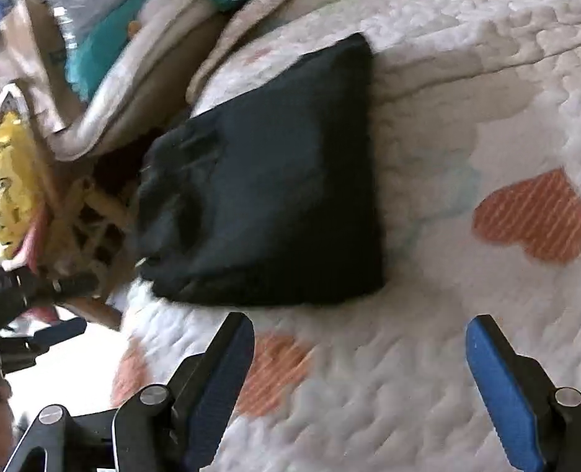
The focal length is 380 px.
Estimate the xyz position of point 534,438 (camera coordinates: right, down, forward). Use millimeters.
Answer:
(48, 43, 58)

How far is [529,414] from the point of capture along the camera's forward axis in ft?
0.205

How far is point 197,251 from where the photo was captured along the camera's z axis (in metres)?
0.213

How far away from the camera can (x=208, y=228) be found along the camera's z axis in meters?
0.218

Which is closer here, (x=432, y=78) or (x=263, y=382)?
(x=263, y=382)

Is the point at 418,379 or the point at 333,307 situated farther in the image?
the point at 333,307

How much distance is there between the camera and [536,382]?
0.234 feet

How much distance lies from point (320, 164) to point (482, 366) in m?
0.123

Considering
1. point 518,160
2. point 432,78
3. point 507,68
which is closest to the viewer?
point 518,160

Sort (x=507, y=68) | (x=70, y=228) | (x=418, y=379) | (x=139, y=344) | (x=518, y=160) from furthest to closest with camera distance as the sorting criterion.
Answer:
(x=70, y=228) → (x=139, y=344) → (x=507, y=68) → (x=518, y=160) → (x=418, y=379)

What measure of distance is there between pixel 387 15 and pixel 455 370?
32.3 centimetres

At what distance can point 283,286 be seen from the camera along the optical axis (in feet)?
0.626

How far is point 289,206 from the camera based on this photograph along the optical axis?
183 mm

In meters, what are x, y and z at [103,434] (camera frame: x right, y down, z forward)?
(-0.045, 0.045, 0.072)

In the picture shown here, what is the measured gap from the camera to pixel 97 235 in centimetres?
88.8

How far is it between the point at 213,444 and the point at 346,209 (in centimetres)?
11.9

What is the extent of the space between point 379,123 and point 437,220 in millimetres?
98

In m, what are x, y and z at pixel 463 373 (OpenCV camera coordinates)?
(0.075, 0.064, 0.151)

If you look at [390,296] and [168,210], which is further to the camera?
[168,210]

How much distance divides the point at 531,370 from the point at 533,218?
0.384 feet

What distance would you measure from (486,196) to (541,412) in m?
0.149

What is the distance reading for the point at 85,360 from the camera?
100.0 cm

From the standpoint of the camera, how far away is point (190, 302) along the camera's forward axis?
257 mm
